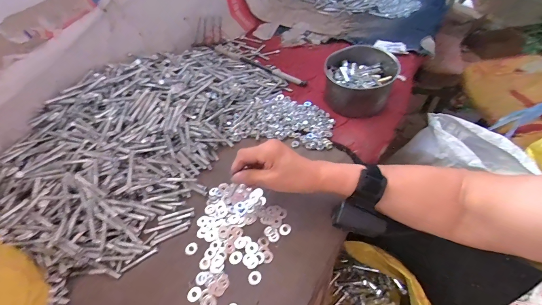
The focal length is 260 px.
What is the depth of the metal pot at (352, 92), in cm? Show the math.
Edges: (323, 69), (401, 69)
Actual span: about 16.2 cm
Span in pixels = 401 - 323 = 78 px
Distance from the camera = focal length * actual span / span in pixels = 260 * 16.2 / 78 = 54.0 cm
